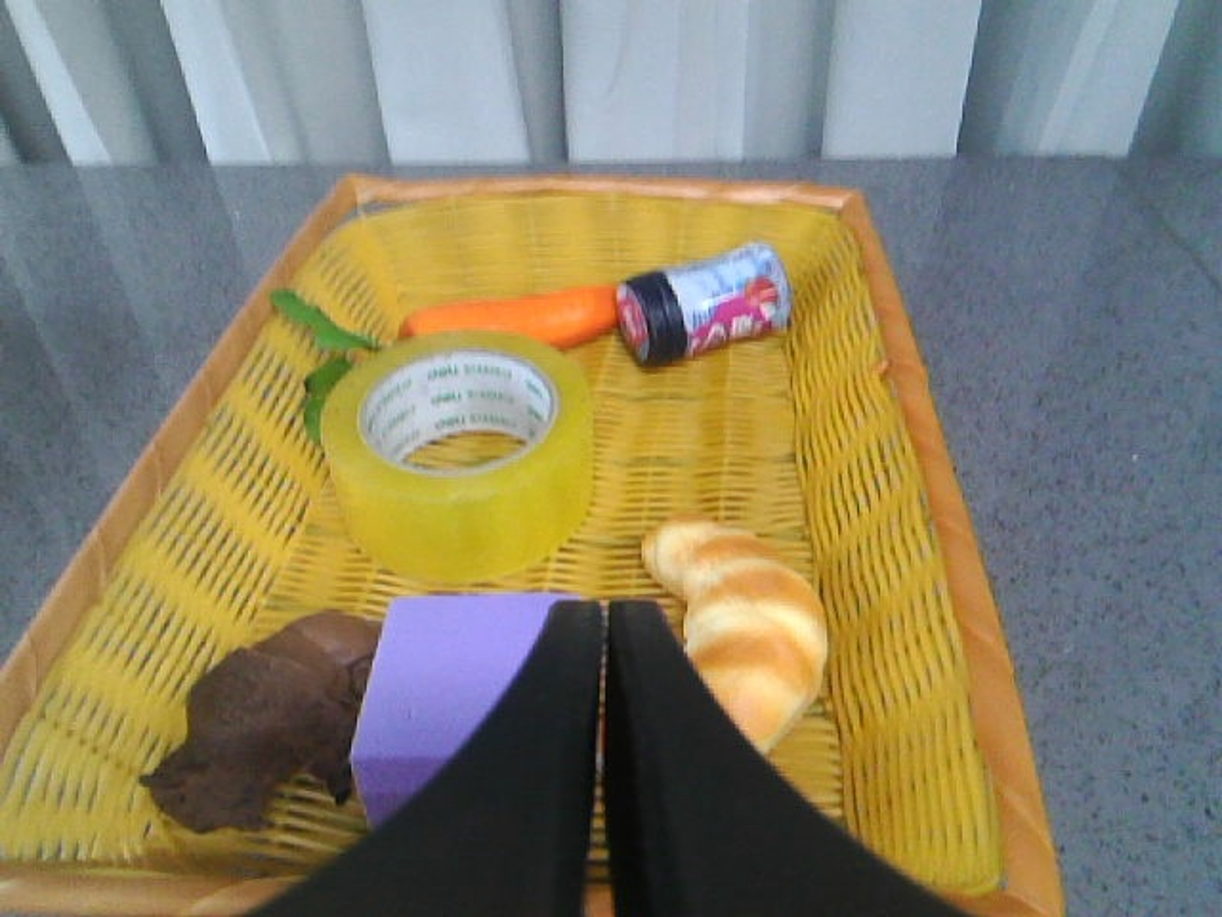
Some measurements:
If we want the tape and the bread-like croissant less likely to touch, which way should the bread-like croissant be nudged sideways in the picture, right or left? Right
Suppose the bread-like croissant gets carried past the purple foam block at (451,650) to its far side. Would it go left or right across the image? Left
